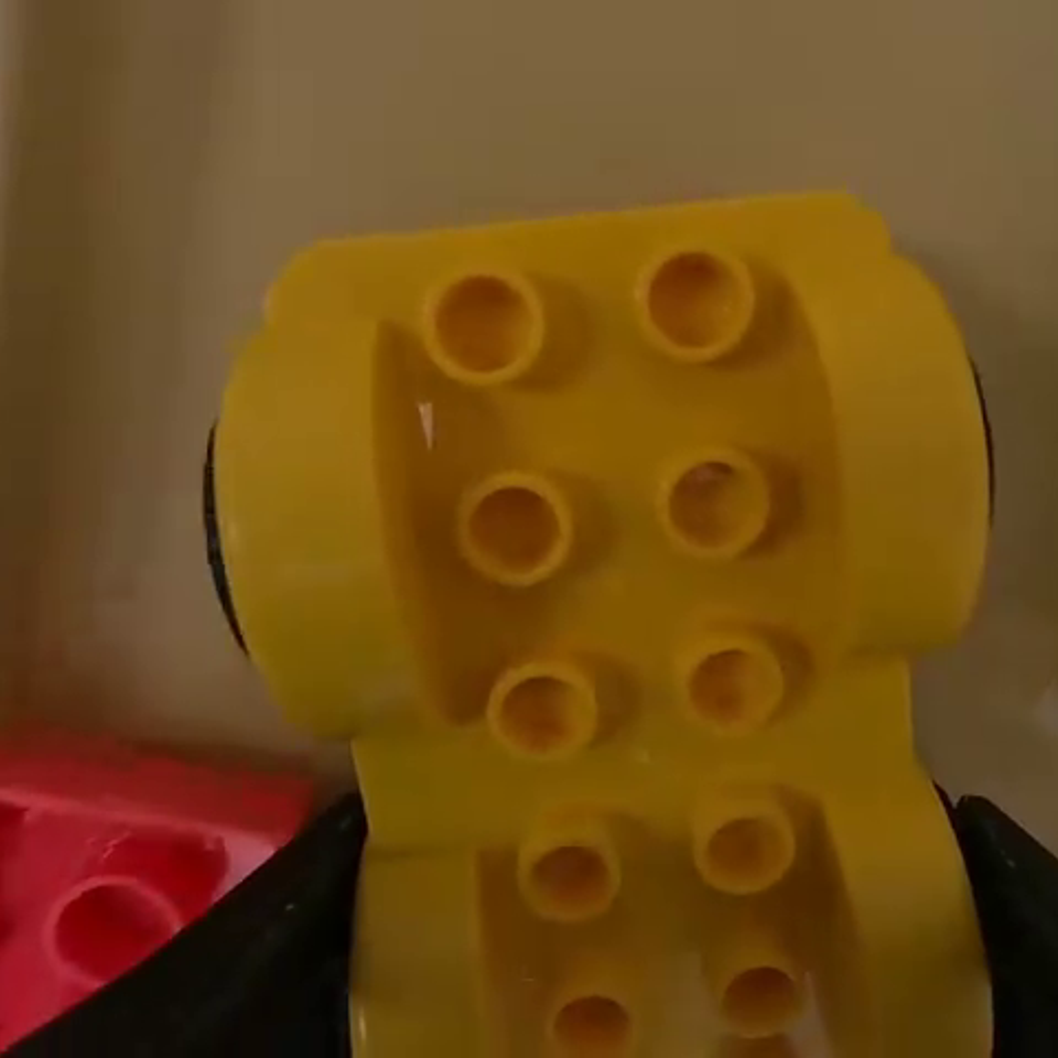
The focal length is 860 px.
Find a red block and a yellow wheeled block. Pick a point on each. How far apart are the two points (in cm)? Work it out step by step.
Red block: pixel (84, 849), depth ≈ 8.4 cm
Yellow wheeled block: pixel (602, 505), depth ≈ 6.4 cm
Offset across the image ≈ 6.2 cm
Depth offset = 8.4 − 6.4 = 2.0 cm
Straight-line distance = √(offset across the image² + depth offset²) = √(6.2² + 2.0²) = 6.5 cm
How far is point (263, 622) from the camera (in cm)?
5.8
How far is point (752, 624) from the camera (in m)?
0.067
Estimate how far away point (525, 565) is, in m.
0.063
